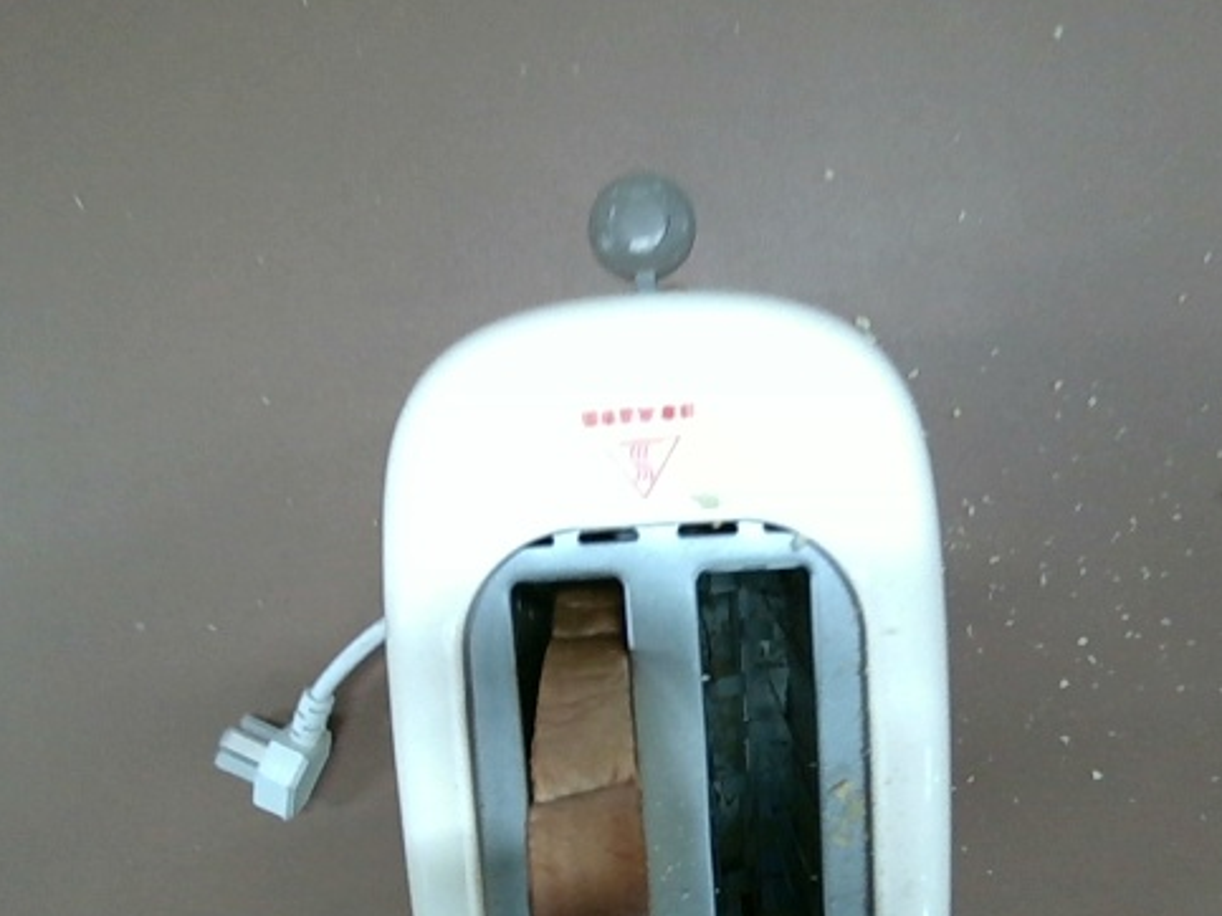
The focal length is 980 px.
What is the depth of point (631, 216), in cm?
22.2
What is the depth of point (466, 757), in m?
0.222
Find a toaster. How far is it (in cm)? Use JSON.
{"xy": [664, 403], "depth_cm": 21.0}
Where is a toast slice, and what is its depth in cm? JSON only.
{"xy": [585, 884], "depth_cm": 15.4}
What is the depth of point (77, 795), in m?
0.396
